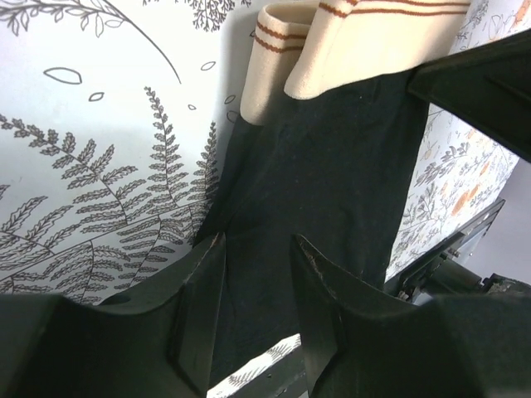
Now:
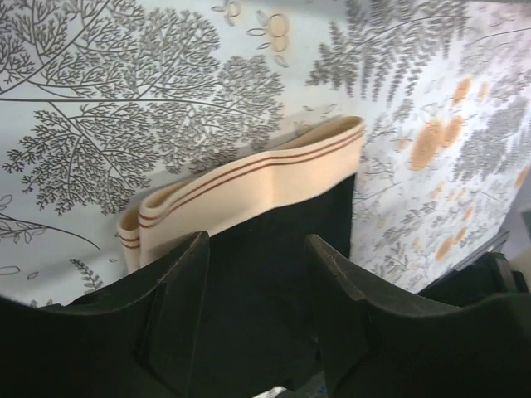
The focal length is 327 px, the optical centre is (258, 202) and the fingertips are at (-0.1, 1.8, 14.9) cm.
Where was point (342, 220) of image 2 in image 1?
[416, 129]
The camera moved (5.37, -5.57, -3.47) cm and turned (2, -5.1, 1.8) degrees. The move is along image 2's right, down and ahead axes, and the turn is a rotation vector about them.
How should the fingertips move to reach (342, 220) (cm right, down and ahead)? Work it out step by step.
Match in image 1: (416, 129)
Lens distortion: small
With the camera's turn undone = (416, 129) rotated by (-2, 5.1, -1.8) degrees = (450, 132)
Parallax in x = 450 - 342 = 108 px
Pixels from centre = 450 - 258 = 192 px
Depth = (focal length * move right - pixels from centre * move ahead) / parallax = (327 * 5.37 - 192 * (-3.47)) / 108 = (1755.99 - (-666.24)) / 108 = 2422.23 / 108 = 22.4 cm
Right of the camera = (x - centre x) * depth / focal length = (342 - 258) * 22.4 / 327 = 5.8 cm
Down from the camera = (y - centre y) * depth / focal length = (220 - 202) * 22.4 / 327 = 1.2 cm
From the fingertips = (right, down, depth) - fingertips = (5.8, 1.2, 22.4) - (-0.1, 1.8, 14.9) = (5.9, -0.6, 7.5) cm
Would closing now pinch that exact spot? no
